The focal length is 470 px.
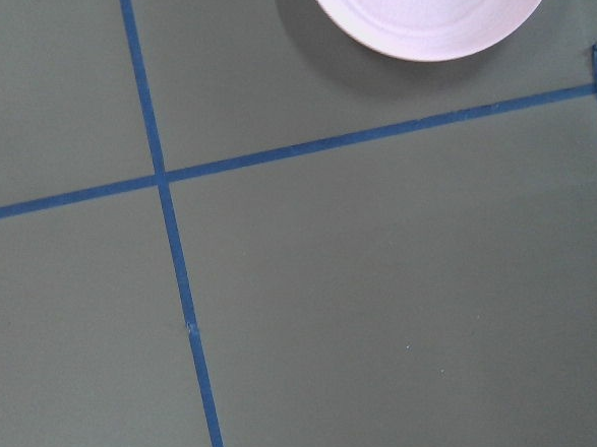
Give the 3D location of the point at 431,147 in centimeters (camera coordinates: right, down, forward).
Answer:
(12.0, -6.8, 42.8)

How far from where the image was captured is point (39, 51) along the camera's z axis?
1.378ft

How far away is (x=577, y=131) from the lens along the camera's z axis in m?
0.429

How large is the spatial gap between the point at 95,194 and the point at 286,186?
0.170 meters

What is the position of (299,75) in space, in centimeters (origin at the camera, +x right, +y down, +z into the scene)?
(0.1, -13.2, 42.4)

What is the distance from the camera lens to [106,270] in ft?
1.387

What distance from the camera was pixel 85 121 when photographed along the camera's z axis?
1.382 ft

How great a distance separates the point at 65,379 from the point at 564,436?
459 millimetres

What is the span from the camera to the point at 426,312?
429mm

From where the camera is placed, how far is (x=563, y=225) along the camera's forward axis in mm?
430

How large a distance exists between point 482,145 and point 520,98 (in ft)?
0.180

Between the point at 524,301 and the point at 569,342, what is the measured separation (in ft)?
0.188

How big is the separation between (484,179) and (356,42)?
169 mm

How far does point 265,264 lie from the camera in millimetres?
426

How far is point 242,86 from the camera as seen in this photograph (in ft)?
1.388

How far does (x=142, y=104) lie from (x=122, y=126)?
27mm

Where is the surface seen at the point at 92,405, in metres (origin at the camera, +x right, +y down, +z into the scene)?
(-0.186, 0.164, 0.424)

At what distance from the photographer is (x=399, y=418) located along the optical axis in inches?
16.93
